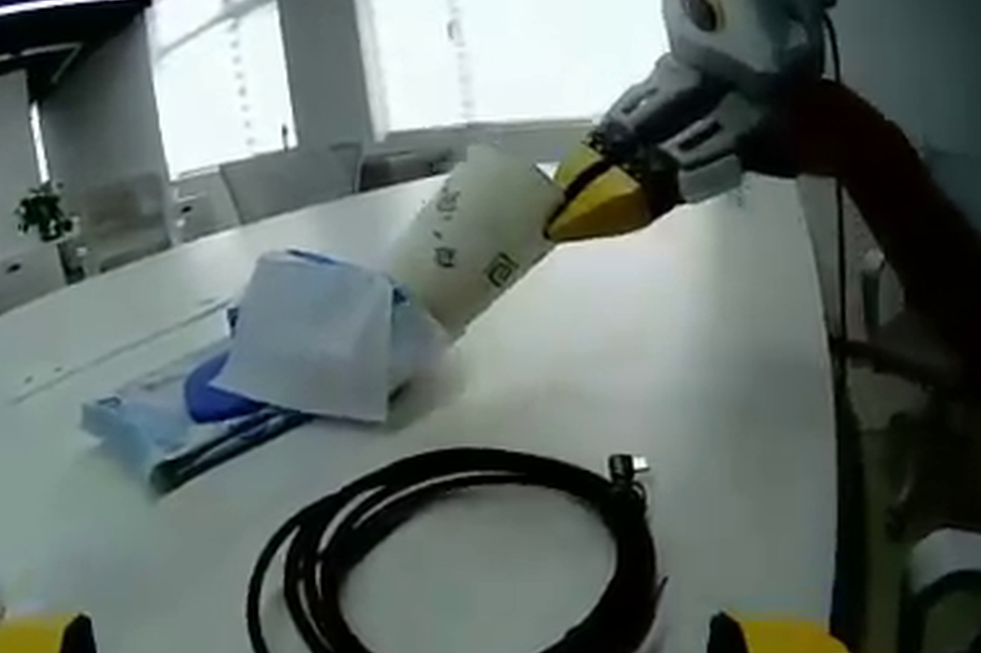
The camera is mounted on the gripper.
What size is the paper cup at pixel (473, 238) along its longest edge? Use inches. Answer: I'd guess 3.2 in.
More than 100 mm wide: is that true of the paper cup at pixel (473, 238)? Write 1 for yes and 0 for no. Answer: 0
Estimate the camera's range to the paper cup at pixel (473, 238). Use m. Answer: The paper cup at pixel (473, 238) sits about 0.246 m away.
